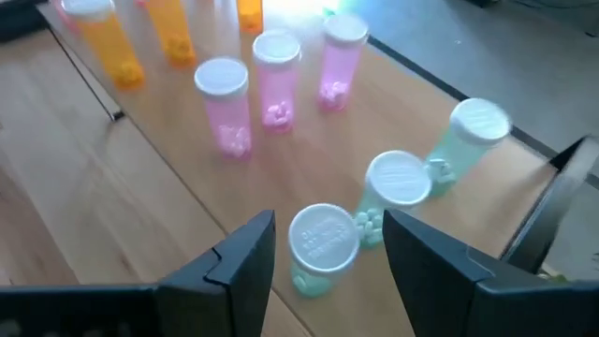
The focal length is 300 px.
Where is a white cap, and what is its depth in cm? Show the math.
Pixel: (479, 120)
Endpoints: (452, 113), (509, 132)
Span in pixels = √((509 - 452)² + (132 - 113)²) = 60 px
Actual span ≈ 2.7 cm
Distance = focal length · actual span / span in pixels = 300 · 2.7 / 60 = 13.5 cm
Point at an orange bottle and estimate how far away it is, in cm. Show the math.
Pixel: (173, 48)
Endpoints: (159, 36), (187, 26)
Span in pixels = √((187 - 159)² + (36 - 26)²) = 30 px
Actual span ≈ 2.2 cm
Distance = focal length · actual span / span in pixels = 300 · 2.2 / 30 = 22.0 cm
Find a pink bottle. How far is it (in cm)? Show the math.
Pixel: (221, 74)
Endpoints: (206, 109), (248, 107)
Span in pixels = √((248 - 206)² + (109 - 107)²) = 42 px
Actual span ≈ 2.2 cm
Distance = focal length · actual span / span in pixels = 300 · 2.2 / 42 = 15.7 cm
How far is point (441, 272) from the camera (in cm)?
7.0
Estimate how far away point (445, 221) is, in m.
0.19
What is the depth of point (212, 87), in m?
0.15
